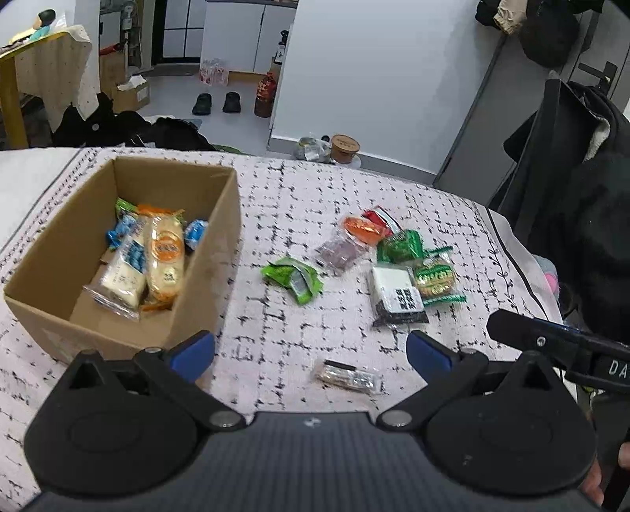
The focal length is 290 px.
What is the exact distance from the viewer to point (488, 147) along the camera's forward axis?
105.8cm

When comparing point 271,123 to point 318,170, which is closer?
point 318,170

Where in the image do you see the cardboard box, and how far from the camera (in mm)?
(221, 251), 249 mm

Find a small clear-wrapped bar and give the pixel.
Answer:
(349, 377)

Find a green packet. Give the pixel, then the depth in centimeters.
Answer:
[293,277], 29.5 centimeters

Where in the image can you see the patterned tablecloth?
(299, 196)

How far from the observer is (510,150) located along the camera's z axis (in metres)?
0.59

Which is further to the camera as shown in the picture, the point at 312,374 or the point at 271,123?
the point at 271,123

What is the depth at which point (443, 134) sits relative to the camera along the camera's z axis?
130.1 cm

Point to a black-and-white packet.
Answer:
[398,299]

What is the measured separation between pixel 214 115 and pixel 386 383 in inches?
69.77

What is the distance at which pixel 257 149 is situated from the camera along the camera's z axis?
1373 millimetres

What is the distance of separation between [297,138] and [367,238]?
3.821 feet

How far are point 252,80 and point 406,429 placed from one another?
2.60m

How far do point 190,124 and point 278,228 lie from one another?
953 millimetres

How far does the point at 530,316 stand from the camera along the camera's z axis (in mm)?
321

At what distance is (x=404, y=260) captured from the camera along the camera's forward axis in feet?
1.12

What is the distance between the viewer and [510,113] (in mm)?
896

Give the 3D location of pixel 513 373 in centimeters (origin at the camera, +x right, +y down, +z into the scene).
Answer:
(6.2, 3.4, 6.9)

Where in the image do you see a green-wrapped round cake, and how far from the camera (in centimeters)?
(435, 277), 32.3 centimeters

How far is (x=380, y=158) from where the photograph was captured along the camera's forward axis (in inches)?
55.84

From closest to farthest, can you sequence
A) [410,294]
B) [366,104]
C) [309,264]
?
[410,294]
[309,264]
[366,104]

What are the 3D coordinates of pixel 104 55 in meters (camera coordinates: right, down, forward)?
(-1.239, -1.246, 1.080)
